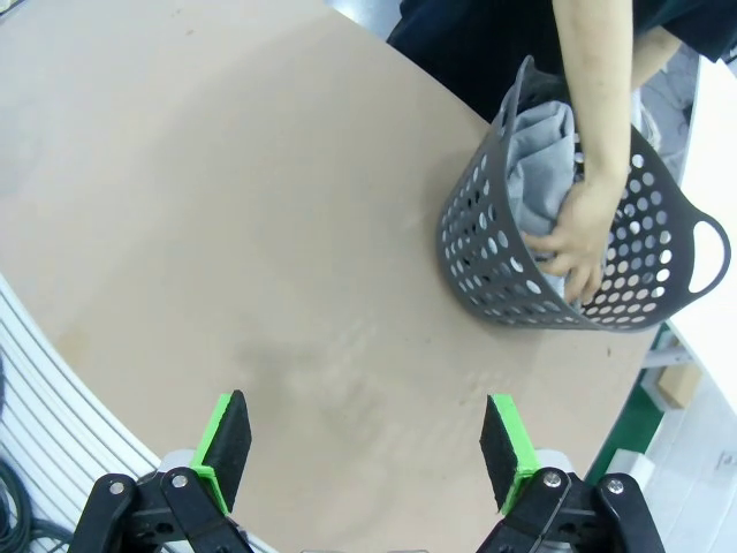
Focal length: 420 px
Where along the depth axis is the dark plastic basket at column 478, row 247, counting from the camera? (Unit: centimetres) 36 cm.
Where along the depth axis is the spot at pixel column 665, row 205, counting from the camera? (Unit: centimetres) 35 cm.
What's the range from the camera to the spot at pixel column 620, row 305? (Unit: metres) 0.39 m.
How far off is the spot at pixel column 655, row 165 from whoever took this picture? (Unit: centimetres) 35 cm.
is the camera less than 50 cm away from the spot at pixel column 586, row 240 Yes.
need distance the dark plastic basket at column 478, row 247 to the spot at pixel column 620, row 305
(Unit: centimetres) 19 cm.
